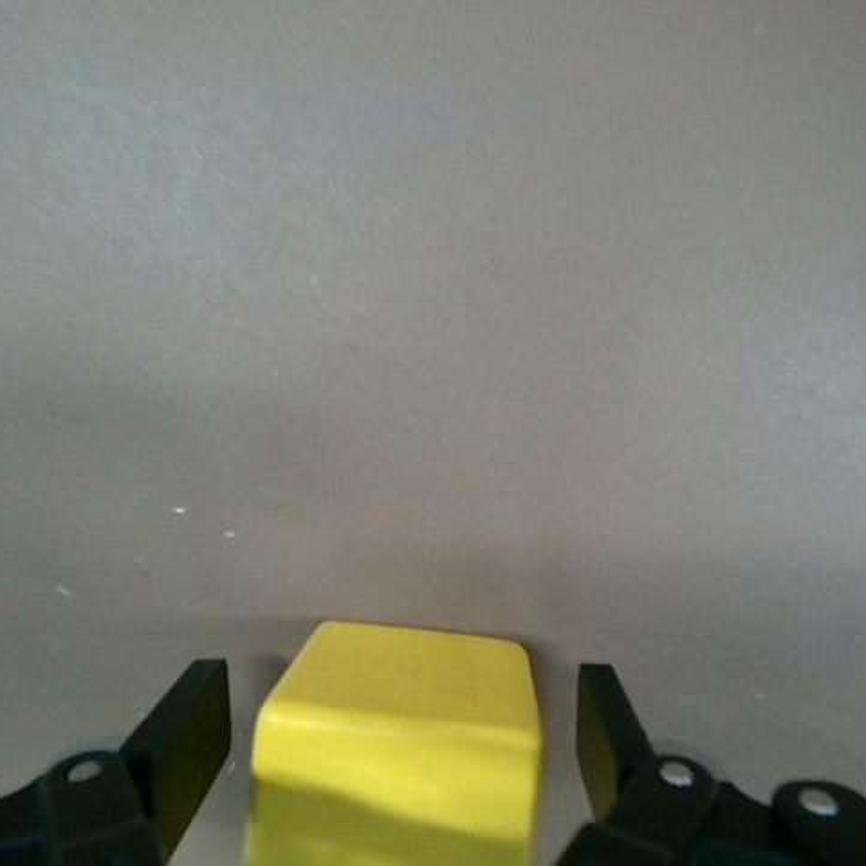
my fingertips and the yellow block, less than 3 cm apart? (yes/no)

no

